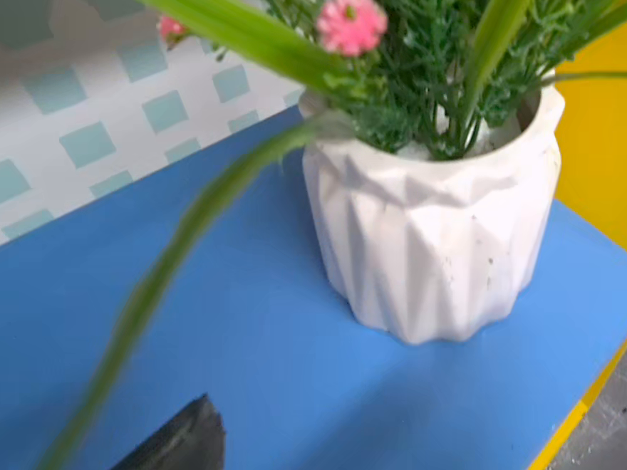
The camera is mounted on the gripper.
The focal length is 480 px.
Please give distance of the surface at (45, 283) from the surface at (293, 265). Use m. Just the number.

0.091

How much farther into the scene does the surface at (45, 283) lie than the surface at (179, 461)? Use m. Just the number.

0.125

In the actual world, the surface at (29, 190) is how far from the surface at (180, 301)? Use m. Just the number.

0.292

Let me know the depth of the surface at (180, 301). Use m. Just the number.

0.211

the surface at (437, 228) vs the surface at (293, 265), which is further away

surface at (293, 265)

